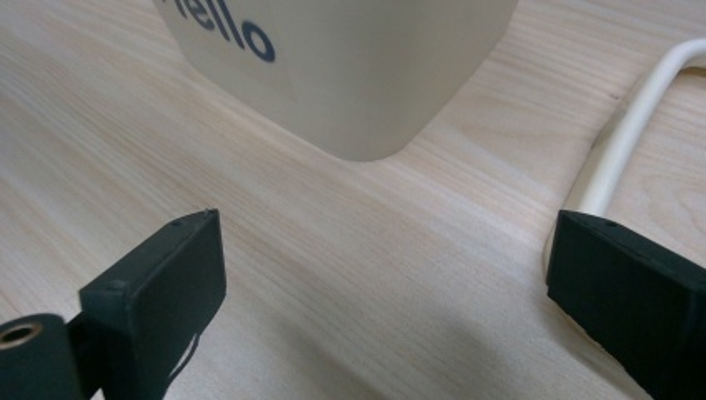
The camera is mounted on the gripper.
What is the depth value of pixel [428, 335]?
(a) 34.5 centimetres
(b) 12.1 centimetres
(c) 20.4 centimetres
b
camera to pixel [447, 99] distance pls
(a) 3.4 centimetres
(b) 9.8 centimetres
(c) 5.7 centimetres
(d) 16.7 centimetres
d
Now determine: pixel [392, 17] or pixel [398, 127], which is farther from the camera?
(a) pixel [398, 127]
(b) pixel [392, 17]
a
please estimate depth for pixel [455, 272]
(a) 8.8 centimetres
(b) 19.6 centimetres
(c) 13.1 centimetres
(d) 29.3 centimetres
c
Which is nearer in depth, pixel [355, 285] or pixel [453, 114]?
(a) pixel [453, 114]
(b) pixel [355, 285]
b
